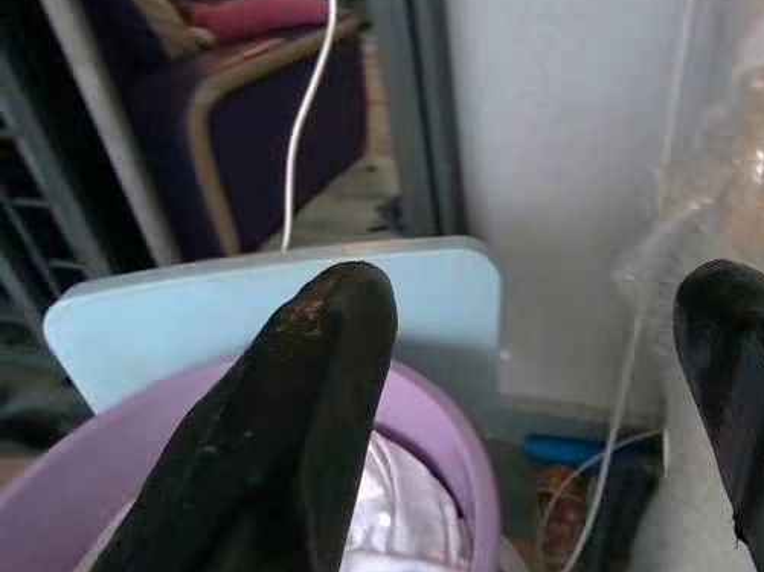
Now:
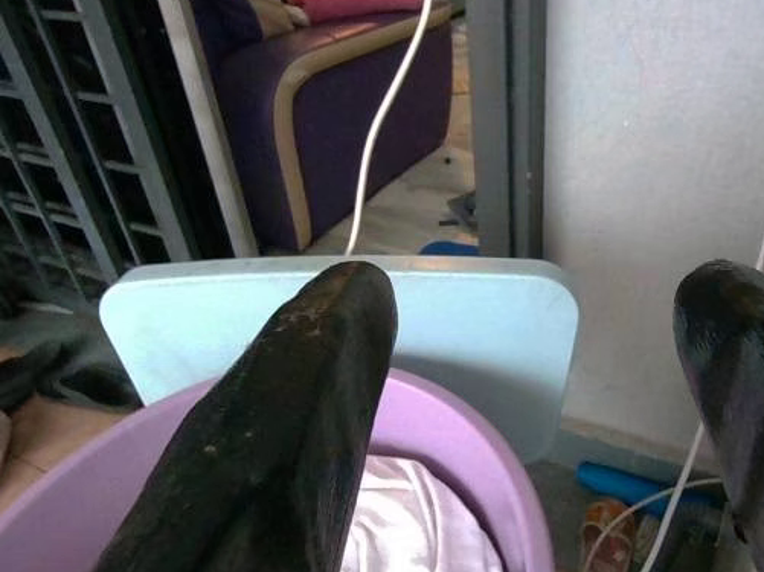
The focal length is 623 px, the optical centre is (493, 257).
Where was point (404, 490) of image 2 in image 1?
hidden
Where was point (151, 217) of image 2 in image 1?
[67, 250]
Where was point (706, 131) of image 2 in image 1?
[603, 112]
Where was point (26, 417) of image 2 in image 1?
out of view
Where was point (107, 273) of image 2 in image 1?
[29, 312]
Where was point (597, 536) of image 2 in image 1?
[549, 500]
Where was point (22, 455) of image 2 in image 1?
out of view
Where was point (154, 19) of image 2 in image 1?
[53, 49]
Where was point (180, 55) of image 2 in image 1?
[86, 84]
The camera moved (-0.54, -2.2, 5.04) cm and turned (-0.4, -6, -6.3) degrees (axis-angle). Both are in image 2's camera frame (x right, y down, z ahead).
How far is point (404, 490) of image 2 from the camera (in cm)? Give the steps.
Same point in image 1: hidden, so can't triangulate
Estimated depth ≈ 38.6 cm
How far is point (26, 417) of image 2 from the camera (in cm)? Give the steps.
Same point in image 1: out of view, so can't triangulate
Estimated depth ≈ 114.5 cm
